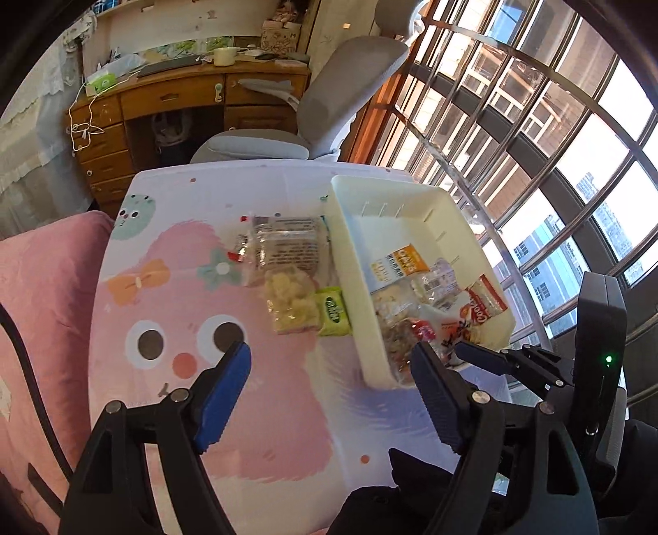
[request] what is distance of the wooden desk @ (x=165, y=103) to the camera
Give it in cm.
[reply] 70.8
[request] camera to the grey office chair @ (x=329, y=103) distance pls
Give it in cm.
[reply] 61.2
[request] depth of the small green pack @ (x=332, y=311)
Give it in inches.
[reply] 13.2
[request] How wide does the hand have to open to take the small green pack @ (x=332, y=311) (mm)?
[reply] 36
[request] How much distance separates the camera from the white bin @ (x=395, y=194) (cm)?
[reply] 43.1
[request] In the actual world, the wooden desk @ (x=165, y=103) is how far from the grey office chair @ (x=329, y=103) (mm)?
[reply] 735
